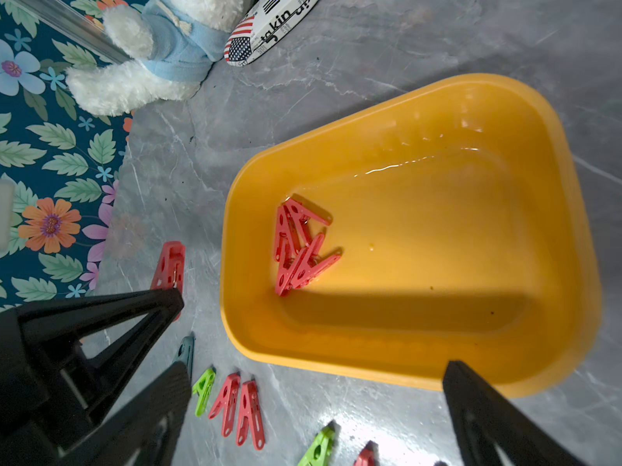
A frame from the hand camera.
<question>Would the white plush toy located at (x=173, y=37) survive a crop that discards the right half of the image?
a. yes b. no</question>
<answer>a</answer>
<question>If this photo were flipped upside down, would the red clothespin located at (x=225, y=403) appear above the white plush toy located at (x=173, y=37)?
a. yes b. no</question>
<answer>a</answer>
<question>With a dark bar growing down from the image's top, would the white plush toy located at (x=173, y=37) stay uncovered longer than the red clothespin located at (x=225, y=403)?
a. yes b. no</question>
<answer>b</answer>
